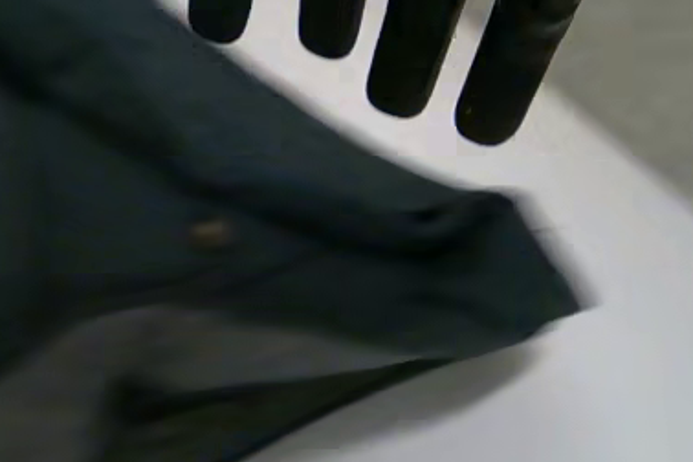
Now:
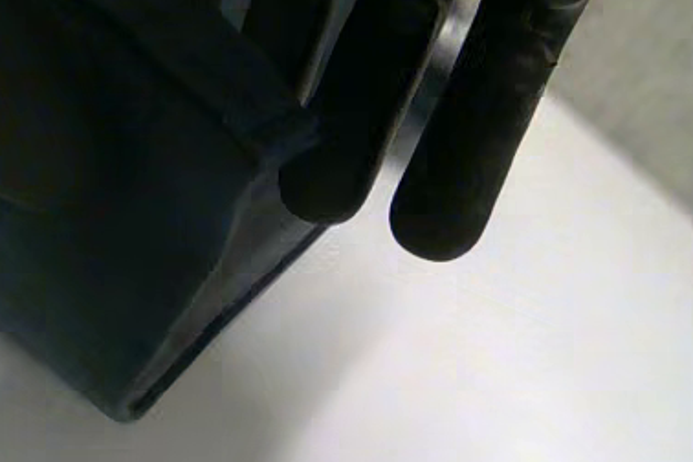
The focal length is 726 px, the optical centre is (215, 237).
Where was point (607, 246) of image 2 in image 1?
out of view
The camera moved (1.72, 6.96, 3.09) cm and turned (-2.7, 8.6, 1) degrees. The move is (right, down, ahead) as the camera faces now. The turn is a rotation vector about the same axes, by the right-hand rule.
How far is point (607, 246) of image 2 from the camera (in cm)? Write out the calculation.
Match in image 1: out of view, so can't triangulate
Depth ≈ 42.9 cm
